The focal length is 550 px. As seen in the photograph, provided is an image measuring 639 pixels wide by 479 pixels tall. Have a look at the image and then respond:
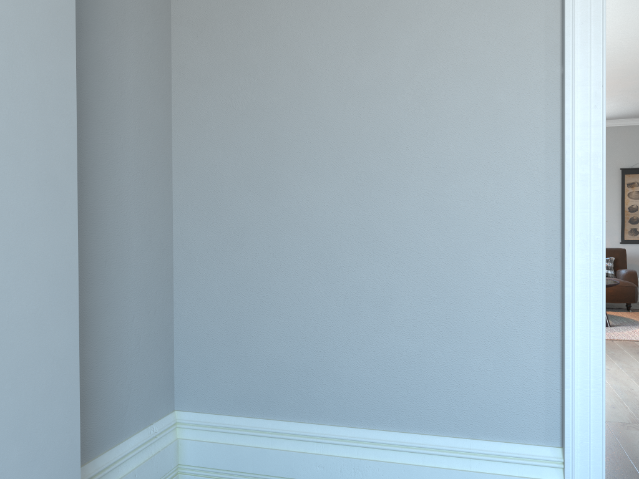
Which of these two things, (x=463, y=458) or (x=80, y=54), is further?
(x=463, y=458)

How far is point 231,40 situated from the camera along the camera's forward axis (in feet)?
7.42

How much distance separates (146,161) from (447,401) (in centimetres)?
147

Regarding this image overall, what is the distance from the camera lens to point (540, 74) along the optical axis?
1.94m

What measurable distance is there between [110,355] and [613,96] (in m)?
6.92

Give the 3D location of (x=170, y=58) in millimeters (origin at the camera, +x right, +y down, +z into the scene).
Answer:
(-628, -747, 2333)

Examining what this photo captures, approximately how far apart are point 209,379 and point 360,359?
2.15 feet

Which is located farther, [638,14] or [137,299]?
[638,14]

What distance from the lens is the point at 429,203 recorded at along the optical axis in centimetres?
205

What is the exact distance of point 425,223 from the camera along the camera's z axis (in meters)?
2.06

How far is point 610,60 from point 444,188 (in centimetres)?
434

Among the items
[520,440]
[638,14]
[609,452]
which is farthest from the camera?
[638,14]

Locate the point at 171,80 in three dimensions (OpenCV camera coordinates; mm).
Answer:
(-624, -659, 2340)

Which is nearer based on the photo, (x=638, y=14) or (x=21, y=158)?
(x=21, y=158)

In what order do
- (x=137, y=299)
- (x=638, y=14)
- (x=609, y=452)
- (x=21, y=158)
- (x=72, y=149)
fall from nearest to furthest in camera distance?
1. (x=21, y=158)
2. (x=72, y=149)
3. (x=137, y=299)
4. (x=609, y=452)
5. (x=638, y=14)

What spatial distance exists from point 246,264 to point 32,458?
114 cm

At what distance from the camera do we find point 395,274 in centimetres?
209

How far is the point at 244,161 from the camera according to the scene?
7.40 feet

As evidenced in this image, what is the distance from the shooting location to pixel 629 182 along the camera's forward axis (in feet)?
27.2

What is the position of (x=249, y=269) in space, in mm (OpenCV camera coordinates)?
(-283, 135, 2253)

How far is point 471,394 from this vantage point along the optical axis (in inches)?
79.5

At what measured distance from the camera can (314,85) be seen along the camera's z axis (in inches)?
85.3

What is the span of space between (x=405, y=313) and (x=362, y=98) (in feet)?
2.74
